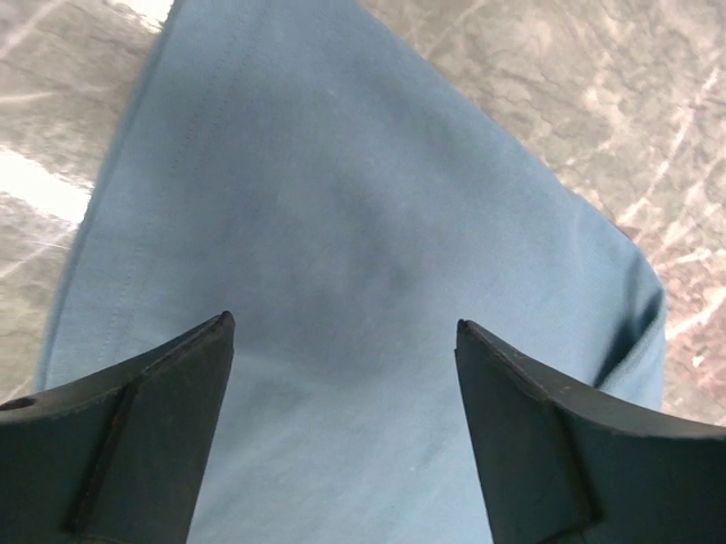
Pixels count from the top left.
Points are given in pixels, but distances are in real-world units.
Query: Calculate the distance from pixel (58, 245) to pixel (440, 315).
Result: 16.1 cm
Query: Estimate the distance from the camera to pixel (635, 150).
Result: 21.9 cm
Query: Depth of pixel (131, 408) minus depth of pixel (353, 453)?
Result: -15.3 cm
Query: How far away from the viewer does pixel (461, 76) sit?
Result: 17.5 cm
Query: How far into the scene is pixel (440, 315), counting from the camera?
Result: 21.9 cm
